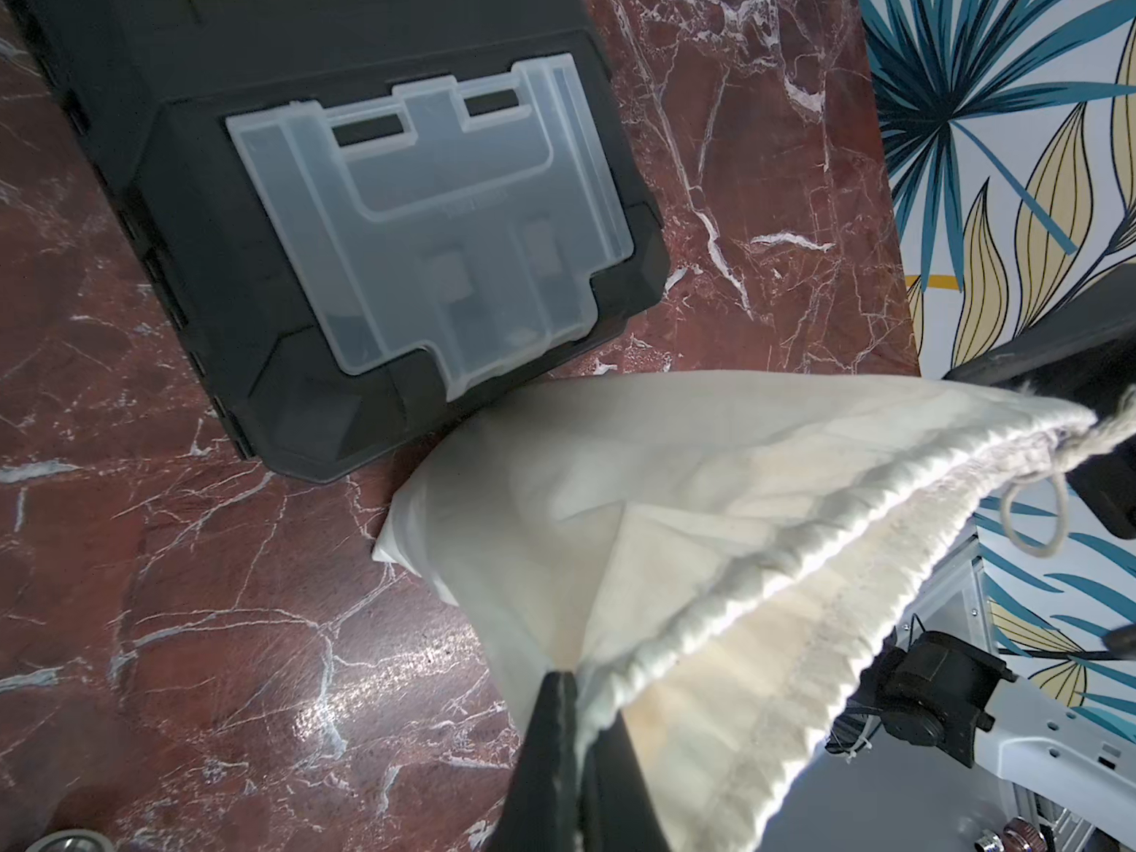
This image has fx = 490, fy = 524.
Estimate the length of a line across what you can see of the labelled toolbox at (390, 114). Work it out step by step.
True span ≈ 20.6 cm
Opposite edges: (134, 246), (585, 14)
Span in the image = √((585 - 134)² + (246 - 14)²) = 507 px
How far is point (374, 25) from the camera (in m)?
0.17
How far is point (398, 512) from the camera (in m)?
0.33
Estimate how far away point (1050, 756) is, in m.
0.36
